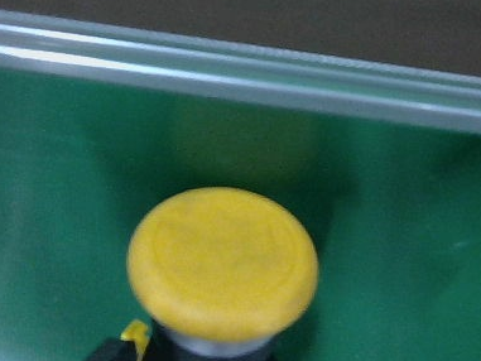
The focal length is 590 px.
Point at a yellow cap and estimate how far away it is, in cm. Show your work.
Location: (222, 263)
Edge pixels: (128, 265), (317, 265)
Apparent span = 317 - 128 = 189 px
Actual span ≈ 4.7 cm
Distance from the camera = focal length * actual span / apparent span = 590 * 4.7 / 189 = 14.7 cm
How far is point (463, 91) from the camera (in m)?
0.134
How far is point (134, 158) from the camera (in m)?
0.158
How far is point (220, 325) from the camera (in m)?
0.140
